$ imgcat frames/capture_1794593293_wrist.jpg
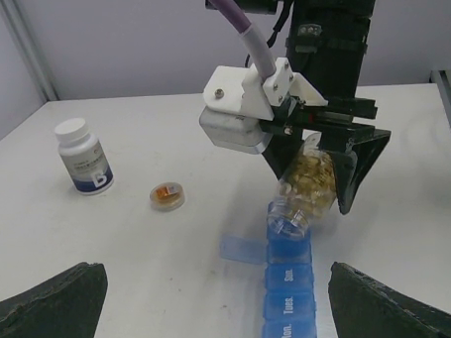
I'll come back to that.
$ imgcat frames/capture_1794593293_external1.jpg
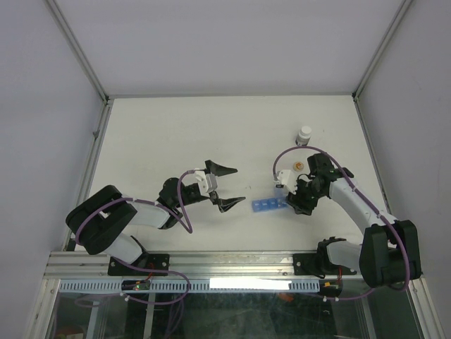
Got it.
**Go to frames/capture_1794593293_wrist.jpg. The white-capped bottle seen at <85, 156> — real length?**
0.091 m

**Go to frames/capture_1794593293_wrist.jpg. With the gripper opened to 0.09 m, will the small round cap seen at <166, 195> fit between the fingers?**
yes

